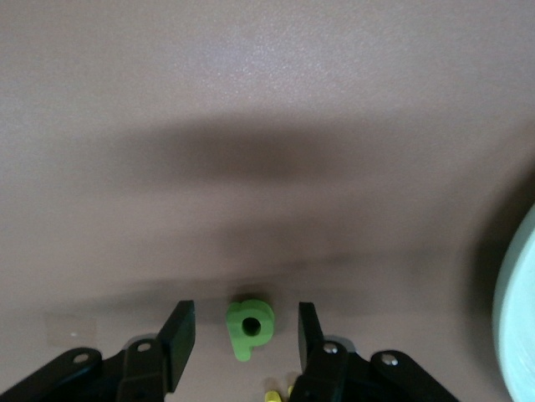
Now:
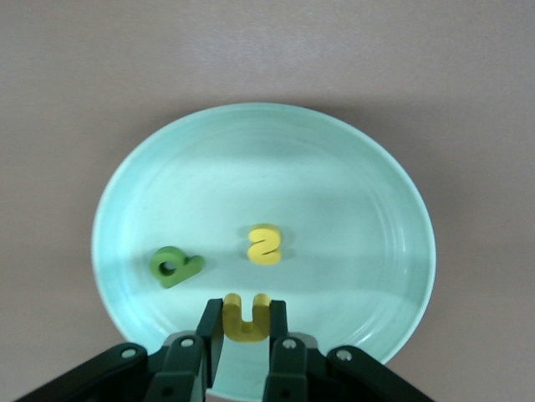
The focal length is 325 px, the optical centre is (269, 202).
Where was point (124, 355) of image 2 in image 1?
on the gripper
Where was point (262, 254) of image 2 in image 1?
out of view
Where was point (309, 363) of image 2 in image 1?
on the gripper
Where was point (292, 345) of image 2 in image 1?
on the gripper
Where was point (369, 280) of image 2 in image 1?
out of view
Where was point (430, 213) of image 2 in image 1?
out of view
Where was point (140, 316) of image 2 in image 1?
[520, 375]
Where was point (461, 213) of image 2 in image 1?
out of view
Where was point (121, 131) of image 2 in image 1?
[499, 132]
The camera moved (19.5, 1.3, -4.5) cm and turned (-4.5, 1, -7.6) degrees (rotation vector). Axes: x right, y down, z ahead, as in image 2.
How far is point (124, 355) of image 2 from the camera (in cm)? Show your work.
In image 1: it moves with the camera, so can't triangulate
Depth ≈ 10.8 cm
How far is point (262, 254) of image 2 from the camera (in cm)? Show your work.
In image 1: out of view, so can't triangulate
Depth ≈ 19.8 cm
